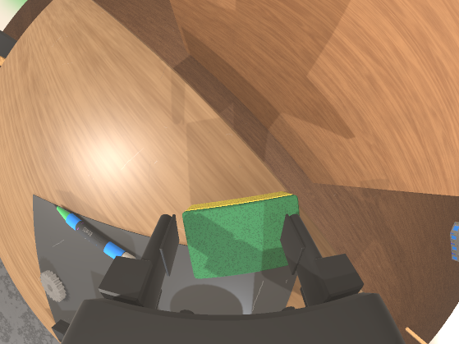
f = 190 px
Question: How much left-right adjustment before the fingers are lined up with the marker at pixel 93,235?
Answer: Approximately 14.0cm to the left.

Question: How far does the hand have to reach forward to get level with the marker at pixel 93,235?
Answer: Approximately 2.4cm.

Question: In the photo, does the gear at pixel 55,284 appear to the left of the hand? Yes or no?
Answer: Yes

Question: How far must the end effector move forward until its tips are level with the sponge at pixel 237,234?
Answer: The sponge at pixel 237,234: 0.8cm.

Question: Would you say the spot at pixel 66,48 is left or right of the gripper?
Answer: For the spot at pixel 66,48, it's left.

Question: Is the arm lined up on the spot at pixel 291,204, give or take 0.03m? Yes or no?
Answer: No

